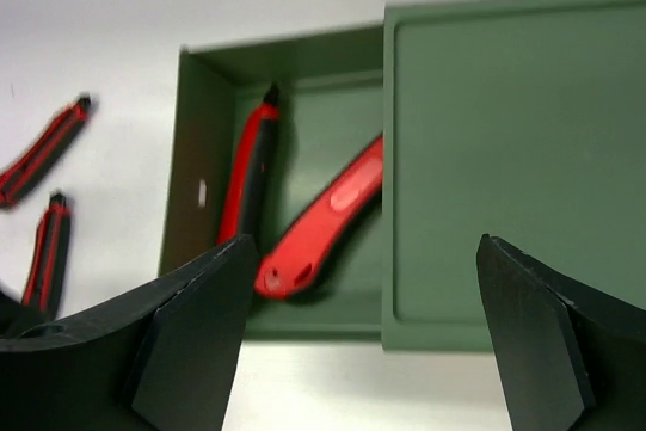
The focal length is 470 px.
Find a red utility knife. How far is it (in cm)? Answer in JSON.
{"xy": [13, 184], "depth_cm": 51.9}
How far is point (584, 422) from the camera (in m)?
0.074
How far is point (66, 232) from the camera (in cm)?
50.5
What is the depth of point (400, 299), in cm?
22.5
